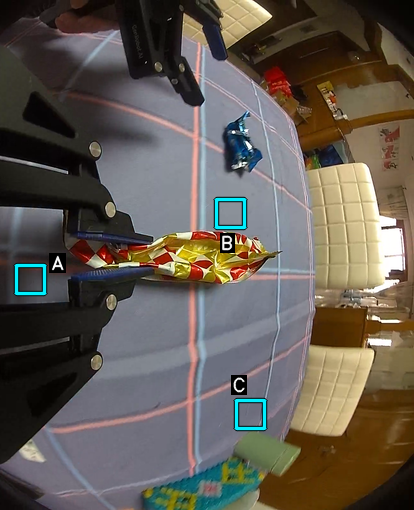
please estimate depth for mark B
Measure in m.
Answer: That's 0.234 m.
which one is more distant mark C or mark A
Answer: I'd go with mark C.
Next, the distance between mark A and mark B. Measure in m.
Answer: They're about 0.220 m apart.
